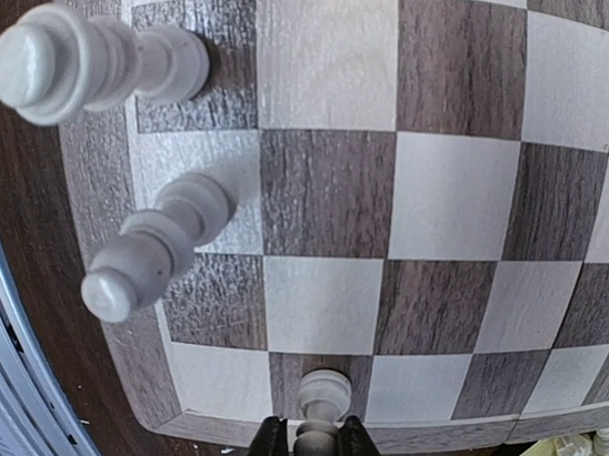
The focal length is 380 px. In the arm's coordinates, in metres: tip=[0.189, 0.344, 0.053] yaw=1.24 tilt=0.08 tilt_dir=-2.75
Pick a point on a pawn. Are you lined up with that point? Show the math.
Pawn: pixel (130, 272)
Spot straight below the gripper: (311, 431)
Gap right in the image ~ -0.025 m
Gap up in the image ~ 0.059 m
Image right, in the arm's axes = (cos(yaw), sin(yaw)) = (cos(1.24), sin(1.24)) = (0.325, 0.946)
Image up, in the arm's axes = (-sin(yaw), cos(yaw)) = (-0.946, 0.325)
Move = gap right * image right + gap up * image up = -0.025 * (0.325, 0.946) + 0.059 * (-0.946, 0.325) = (-0.064, -0.004) m
New position = tip + move = (0.189, 0.344) + (-0.064, -0.004) = (0.125, 0.340) m
Distance to move = sqrt((-0.064)**2 + (-0.004)**2) = 0.064 m
Lined up (within 0.02 m)? 0.064 >= 0.02, so no
